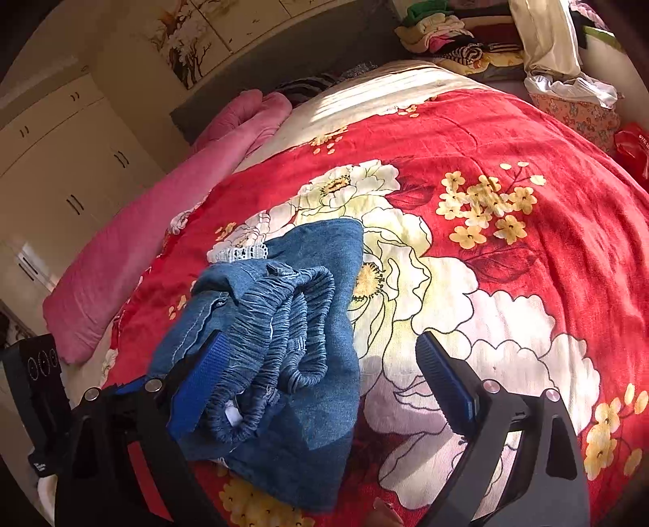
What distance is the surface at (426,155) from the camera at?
26.4 centimetres
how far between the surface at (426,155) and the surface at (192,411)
32.1 centimetres
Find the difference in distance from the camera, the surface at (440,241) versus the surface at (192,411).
11.3 centimetres
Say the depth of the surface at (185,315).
19.3 centimetres
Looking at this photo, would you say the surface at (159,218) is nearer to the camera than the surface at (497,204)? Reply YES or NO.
NO
